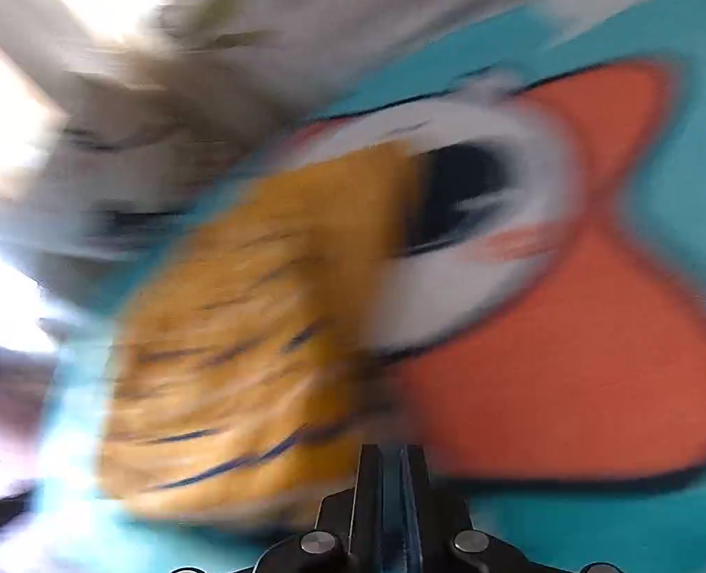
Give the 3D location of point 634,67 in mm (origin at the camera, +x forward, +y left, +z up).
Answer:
(200, -169, 145)

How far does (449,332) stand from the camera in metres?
0.21

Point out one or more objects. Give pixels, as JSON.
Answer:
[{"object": "shirt", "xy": [245, 339]}]

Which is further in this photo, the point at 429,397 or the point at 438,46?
the point at 438,46

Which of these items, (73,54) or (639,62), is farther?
(73,54)

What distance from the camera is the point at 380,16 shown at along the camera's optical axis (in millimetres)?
312

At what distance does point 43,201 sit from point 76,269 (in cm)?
33.4

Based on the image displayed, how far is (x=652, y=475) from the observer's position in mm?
117

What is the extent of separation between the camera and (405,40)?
1.098 feet

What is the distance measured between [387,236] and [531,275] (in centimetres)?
9.2

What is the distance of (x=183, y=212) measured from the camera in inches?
21.62

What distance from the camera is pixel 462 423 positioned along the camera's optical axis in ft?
0.59

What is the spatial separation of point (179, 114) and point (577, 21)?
0.45 meters

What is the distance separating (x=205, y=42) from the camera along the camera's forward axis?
0.35m

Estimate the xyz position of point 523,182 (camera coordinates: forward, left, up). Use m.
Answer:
(0.222, -0.094, 0.061)

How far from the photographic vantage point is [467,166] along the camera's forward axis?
0.26m

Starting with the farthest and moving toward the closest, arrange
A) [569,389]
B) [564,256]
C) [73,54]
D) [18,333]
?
[18,333] > [73,54] > [564,256] > [569,389]

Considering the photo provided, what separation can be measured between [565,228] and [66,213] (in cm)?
55.3
